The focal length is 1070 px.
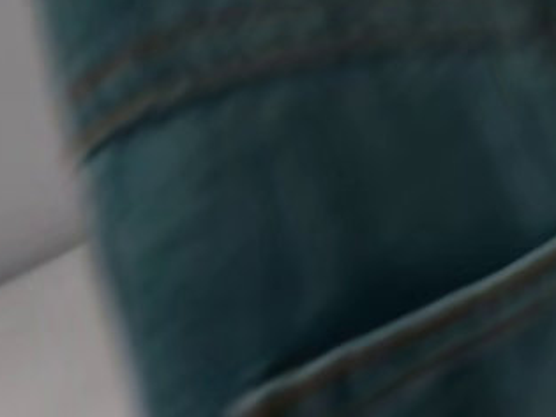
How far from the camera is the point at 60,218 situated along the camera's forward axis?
702mm

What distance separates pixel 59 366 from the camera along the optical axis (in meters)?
0.547

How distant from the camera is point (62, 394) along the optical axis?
511 mm

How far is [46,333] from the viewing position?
1.967 feet

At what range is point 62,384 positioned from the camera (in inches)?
20.60

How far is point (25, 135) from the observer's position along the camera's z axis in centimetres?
67.9
